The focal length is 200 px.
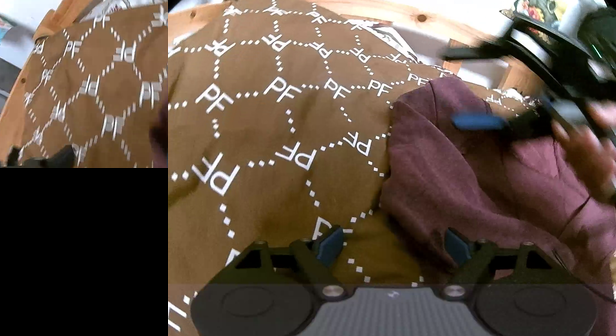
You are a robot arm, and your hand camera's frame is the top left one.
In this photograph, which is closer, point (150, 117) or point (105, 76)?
point (150, 117)

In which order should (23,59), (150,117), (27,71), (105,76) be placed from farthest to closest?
(23,59)
(27,71)
(105,76)
(150,117)

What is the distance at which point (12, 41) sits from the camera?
0.909 meters

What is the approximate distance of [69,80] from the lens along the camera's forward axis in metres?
0.333

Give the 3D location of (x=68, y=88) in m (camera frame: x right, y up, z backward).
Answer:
(-0.026, -0.007, -0.330)

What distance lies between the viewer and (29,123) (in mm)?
382

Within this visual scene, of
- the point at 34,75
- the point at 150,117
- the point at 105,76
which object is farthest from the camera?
the point at 34,75

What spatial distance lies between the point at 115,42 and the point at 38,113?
0.187 m

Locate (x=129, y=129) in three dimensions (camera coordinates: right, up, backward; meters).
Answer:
(0.058, -0.058, -0.252)

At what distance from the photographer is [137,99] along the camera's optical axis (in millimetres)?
252

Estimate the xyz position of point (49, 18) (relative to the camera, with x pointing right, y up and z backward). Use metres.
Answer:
(-0.101, 0.185, -0.553)

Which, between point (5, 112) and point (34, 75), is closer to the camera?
point (34, 75)

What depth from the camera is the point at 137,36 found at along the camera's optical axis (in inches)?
10.54

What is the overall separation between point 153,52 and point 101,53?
0.281 ft

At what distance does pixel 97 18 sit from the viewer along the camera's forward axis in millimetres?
314

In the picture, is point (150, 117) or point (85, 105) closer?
point (150, 117)

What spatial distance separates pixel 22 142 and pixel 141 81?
0.875 feet

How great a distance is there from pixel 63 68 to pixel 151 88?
0.523 feet

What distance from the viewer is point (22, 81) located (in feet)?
1.817

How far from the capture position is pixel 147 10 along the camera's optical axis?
258mm

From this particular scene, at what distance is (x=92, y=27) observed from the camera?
1.050 feet

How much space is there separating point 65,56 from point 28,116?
13.9 cm

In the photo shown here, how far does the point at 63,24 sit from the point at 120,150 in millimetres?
379
